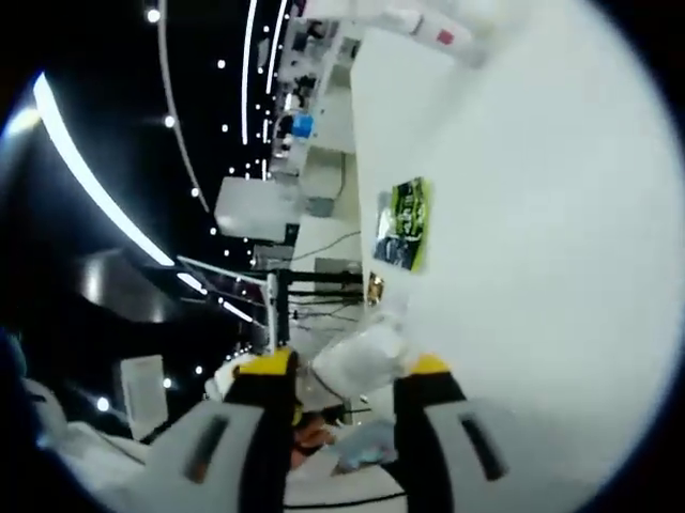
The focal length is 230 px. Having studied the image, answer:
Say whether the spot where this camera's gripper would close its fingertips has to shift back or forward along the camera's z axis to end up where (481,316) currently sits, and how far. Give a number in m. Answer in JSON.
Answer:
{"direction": "forward", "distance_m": 0.029}

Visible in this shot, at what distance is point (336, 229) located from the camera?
6.681 ft

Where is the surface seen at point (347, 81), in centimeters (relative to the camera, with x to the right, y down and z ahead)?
(5.1, -231.4, 235.9)

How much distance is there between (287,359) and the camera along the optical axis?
3.68 inches

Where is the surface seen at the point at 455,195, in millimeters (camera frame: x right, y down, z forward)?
(113, -60, 201)

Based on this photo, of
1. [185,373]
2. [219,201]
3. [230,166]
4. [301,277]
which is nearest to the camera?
[301,277]

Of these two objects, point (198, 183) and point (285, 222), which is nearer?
point (198, 183)

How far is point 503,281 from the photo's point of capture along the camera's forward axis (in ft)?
0.46

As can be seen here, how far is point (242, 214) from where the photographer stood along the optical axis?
160.66 inches

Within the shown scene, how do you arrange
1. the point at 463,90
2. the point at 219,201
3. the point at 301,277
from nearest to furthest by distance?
1. the point at 463,90
2. the point at 301,277
3. the point at 219,201

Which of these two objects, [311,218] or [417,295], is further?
[311,218]

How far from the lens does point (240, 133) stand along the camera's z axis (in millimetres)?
4385

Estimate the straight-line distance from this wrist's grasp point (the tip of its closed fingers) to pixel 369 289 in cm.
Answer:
27.9

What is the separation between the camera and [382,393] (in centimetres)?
30.0

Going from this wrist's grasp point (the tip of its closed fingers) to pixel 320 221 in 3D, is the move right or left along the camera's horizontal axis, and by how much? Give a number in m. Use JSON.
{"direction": "left", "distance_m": 0.220}

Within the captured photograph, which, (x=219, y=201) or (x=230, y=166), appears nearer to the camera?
(x=219, y=201)

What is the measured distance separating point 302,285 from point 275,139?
4.25 meters

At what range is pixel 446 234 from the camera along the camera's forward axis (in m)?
0.21

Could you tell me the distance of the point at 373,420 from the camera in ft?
1.01

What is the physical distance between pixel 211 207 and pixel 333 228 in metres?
3.46

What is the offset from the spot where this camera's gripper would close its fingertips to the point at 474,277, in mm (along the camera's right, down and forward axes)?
(103, -35, 43)

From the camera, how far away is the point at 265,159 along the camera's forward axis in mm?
4724

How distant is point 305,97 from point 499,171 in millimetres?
5558

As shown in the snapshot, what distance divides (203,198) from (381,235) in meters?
4.45

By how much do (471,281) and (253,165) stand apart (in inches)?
214.36

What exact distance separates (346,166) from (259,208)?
74.47 inches

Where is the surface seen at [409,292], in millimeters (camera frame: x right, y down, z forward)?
(84, 49, 275)
